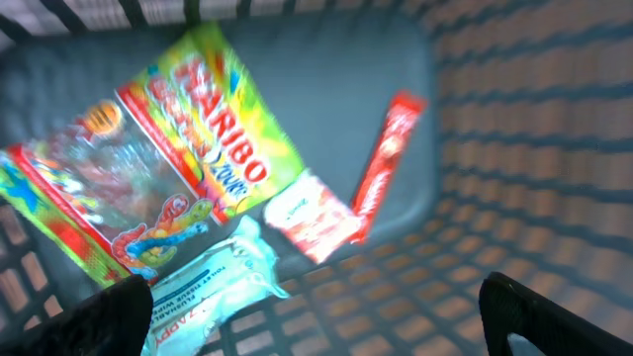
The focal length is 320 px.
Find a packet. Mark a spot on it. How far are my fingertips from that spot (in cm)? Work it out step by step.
Where the fingertips would meet: pixel (314, 292), depth: about 9.5 cm
Packet: pixel (307, 212), depth: about 29.5 cm
Forward = object depth - fingertip depth = 29.5 - 9.5 = 20.0 cm
Right of the fingertips: about -0.9 cm
Down from the fingertips: about -0.3 cm
Straight-line distance = sqrt(forward^2 + right^2 + down^2) = sqrt(20.0^2 + (-0.9)^2 + (-0.3)^2) = 20.0 cm
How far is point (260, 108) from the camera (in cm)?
26.5
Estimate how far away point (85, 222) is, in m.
0.214
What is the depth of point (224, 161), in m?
0.252
